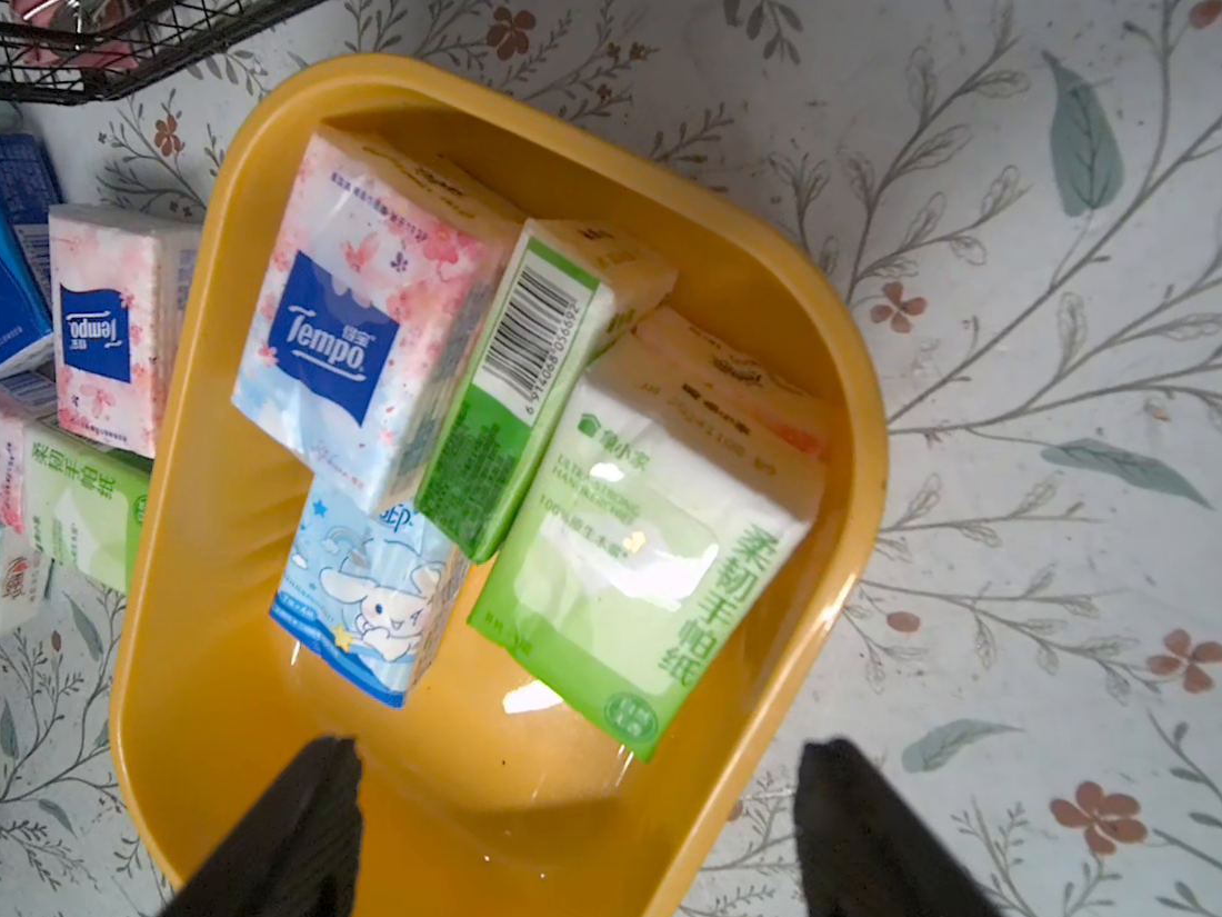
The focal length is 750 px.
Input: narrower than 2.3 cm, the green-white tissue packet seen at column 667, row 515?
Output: nope
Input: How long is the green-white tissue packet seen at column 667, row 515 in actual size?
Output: Best guess, 7.4 cm.
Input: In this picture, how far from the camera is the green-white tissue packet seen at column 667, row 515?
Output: Estimated at 15.4 cm.
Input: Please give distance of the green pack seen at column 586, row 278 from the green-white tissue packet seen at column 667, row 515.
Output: Estimated: 5.0 cm.
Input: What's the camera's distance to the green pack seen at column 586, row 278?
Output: Maybe 16.3 cm.
